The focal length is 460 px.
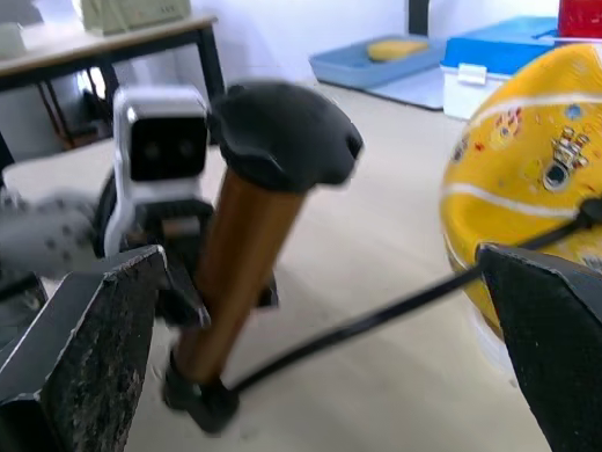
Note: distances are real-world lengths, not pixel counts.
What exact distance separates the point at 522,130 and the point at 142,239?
213 mm

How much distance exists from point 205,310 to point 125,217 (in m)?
0.100

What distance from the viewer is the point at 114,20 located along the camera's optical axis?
1374 mm

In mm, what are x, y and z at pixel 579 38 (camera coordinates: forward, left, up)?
(522, -312, 210)

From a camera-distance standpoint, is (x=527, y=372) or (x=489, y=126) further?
(x=489, y=126)

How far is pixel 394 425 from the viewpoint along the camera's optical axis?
247 millimetres

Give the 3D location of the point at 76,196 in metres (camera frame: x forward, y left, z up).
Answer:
(0.304, 0.154, 0.020)

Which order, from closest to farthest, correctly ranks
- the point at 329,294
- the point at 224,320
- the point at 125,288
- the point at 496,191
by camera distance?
1. the point at 125,288
2. the point at 224,320
3. the point at 496,191
4. the point at 329,294

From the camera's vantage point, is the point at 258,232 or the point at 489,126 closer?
the point at 258,232

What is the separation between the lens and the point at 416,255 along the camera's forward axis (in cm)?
37.0

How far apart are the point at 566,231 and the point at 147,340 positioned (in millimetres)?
206

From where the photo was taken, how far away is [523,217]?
0.816 ft

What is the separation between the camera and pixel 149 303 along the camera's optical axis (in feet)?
0.301

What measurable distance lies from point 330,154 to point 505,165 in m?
0.157

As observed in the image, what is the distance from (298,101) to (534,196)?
16.9 centimetres

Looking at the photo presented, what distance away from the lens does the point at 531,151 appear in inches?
9.82

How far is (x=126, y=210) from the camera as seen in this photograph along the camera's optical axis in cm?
24.8

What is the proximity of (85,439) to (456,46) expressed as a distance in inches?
24.25

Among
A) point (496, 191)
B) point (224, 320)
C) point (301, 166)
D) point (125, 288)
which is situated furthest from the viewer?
point (496, 191)

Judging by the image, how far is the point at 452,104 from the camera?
61.1 cm

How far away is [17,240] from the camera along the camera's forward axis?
276 mm

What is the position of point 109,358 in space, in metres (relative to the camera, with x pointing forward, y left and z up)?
(0.072, 0.031, -0.022)

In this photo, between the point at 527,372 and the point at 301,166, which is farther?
the point at 301,166
